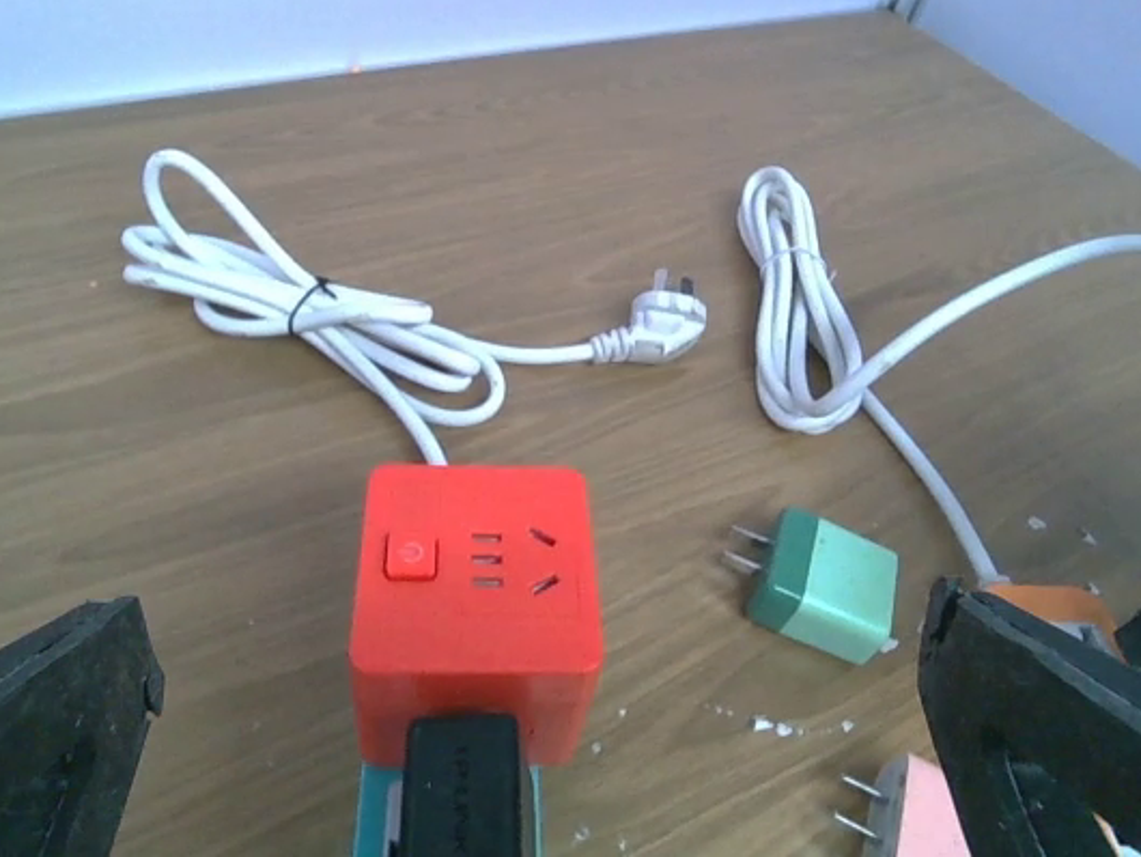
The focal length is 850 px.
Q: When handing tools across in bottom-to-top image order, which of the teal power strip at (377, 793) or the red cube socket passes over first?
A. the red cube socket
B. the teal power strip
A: B
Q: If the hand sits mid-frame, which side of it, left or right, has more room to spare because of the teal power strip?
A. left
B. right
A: B
